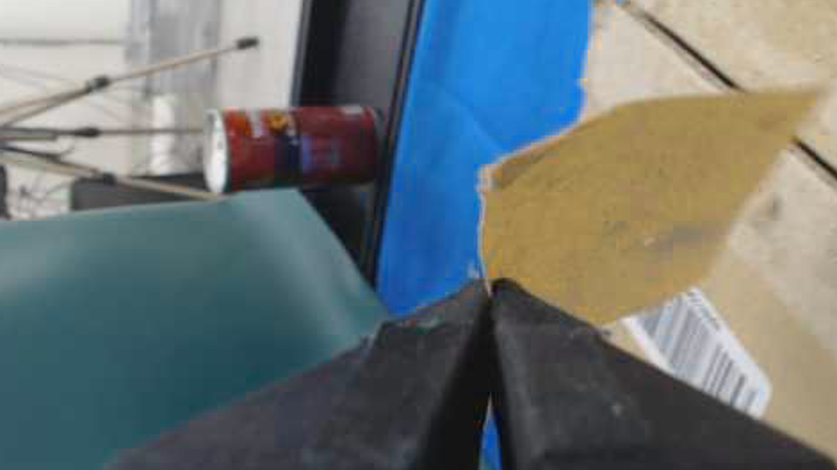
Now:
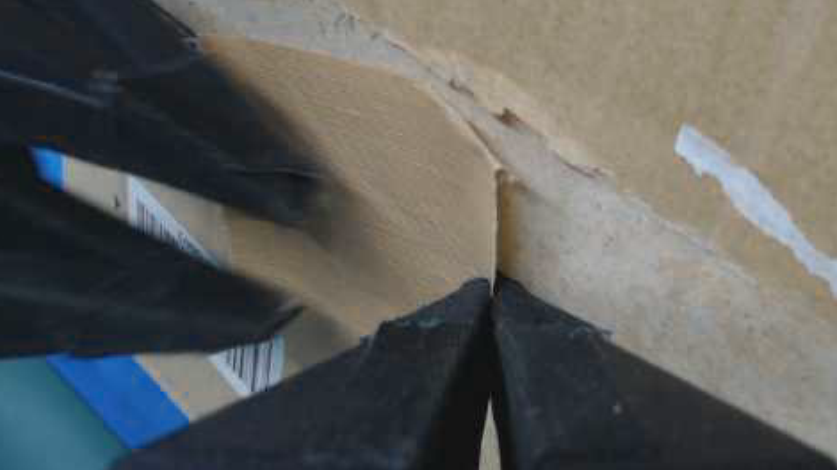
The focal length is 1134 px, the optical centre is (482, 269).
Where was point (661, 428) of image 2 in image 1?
on the gripper
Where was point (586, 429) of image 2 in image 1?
on the gripper
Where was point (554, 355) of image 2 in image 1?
on the gripper
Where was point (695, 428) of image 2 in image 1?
on the gripper
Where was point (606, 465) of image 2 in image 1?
on the gripper
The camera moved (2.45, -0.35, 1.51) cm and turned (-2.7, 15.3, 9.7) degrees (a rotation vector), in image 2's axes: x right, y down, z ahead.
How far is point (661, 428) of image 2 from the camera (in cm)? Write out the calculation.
Same point in image 1: it moves with the camera, so can't triangulate
Depth ≈ 8.0 cm
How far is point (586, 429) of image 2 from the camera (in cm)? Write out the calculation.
Same point in image 1: it moves with the camera, so can't triangulate
Depth ≈ 8.0 cm
